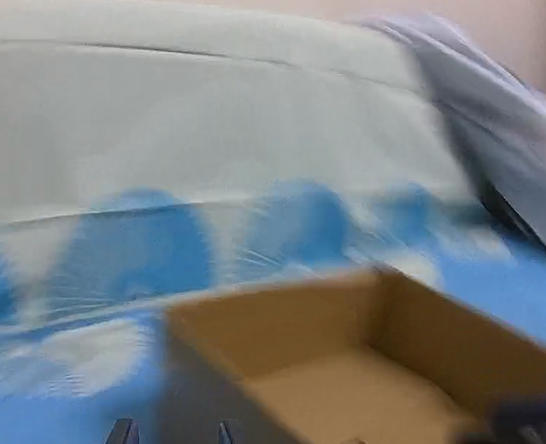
What's the depth to the box at x=454, y=323? [millimeters]
Answer: 546
What distance separates the box at x=454, y=323 from the point at x=199, y=167? [millimeters]
Answer: 412
I want to know how far the point at x=265, y=362 is from the camera. [millimeters]
Answer: 543
Check whether the distance from the camera to the point at x=443, y=93 is below 2800 millimeters.
Answer: yes
Camera-to-point at x=269, y=201 range? [millimeters]
Answer: 855
How far is the point at x=289, y=370 from me, looking through this camera? [millimeters]
Answer: 568
The point at x=330, y=377 is how far from the camera? [millimeters]
Answer: 565
